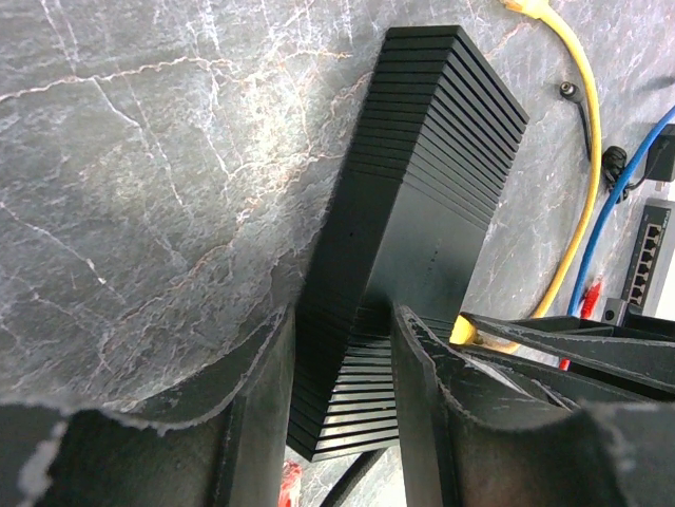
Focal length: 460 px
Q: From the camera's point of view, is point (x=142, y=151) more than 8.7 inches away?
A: no
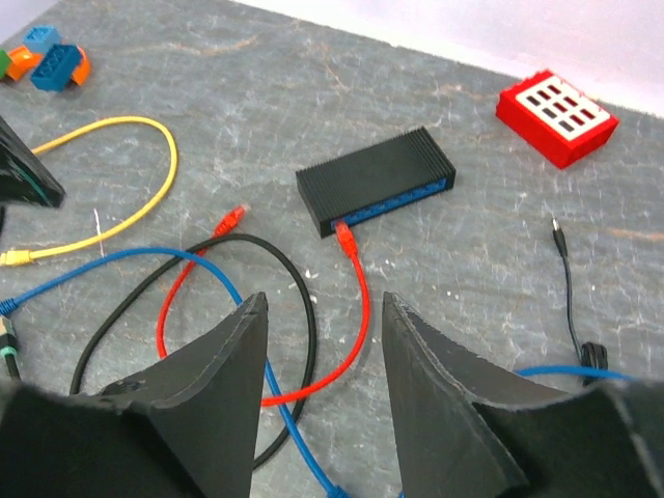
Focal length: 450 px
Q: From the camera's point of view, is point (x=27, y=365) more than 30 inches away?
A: no
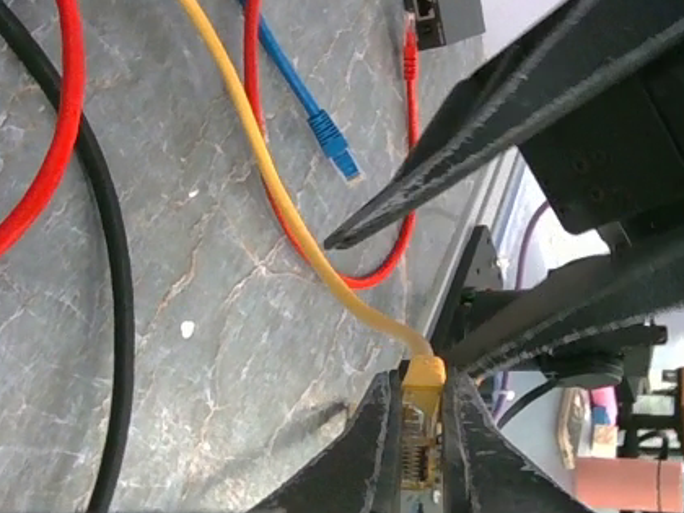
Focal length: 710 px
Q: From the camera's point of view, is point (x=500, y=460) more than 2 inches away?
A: yes
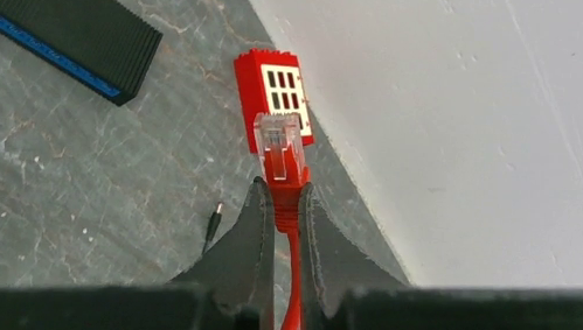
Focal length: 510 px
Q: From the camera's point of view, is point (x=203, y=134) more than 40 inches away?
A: no
